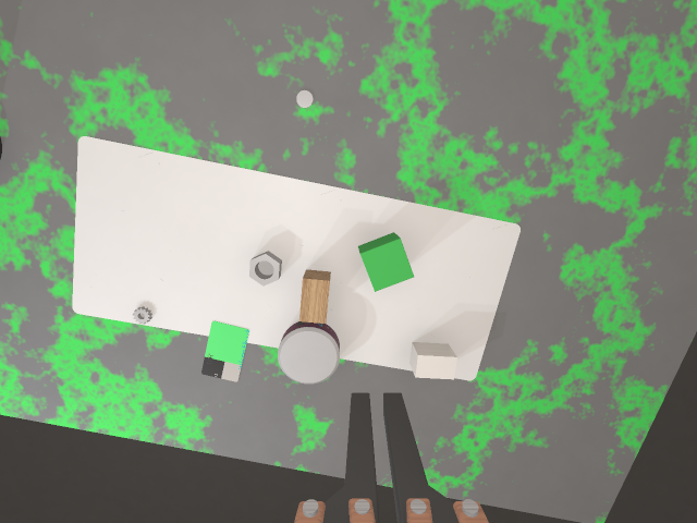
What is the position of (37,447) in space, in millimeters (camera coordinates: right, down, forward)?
(-1293, 772, 1491)

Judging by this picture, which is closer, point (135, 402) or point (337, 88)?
point (337, 88)

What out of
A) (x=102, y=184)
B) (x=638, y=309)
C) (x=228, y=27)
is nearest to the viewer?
(x=228, y=27)

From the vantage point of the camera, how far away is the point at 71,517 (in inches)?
61.87

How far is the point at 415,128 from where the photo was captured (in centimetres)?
45.8

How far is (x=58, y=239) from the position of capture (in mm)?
478

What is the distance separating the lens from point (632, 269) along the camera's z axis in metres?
0.506

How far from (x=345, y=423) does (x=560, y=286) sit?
37.4 centimetres

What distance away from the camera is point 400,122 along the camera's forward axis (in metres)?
0.456

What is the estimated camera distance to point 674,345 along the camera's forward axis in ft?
1.753

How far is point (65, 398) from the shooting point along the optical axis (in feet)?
1.736

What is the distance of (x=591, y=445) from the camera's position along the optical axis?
569 mm

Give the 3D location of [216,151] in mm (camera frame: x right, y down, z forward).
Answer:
(-169, -140, 458)

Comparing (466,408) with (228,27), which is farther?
(466,408)

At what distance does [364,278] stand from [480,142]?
23.5cm

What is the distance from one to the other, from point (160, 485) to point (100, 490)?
0.259 meters

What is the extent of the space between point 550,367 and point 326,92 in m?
0.504
